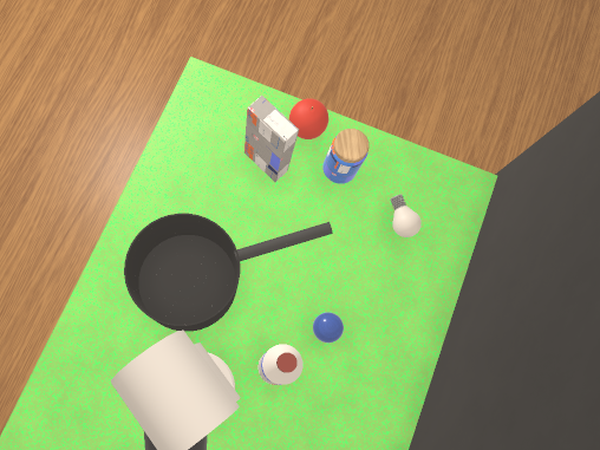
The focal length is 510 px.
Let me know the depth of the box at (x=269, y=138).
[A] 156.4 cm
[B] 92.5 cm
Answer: [B] 92.5 cm
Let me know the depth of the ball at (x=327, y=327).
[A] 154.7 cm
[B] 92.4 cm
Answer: [B] 92.4 cm
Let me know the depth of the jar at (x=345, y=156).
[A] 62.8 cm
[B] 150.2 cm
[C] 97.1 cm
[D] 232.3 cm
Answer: [C] 97.1 cm
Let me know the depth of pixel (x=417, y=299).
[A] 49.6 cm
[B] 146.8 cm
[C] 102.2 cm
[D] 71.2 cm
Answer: [C] 102.2 cm
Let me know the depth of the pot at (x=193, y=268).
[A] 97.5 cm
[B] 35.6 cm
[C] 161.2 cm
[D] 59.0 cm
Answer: [A] 97.5 cm
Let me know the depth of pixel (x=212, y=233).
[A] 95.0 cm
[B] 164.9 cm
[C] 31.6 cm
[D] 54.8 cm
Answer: [A] 95.0 cm
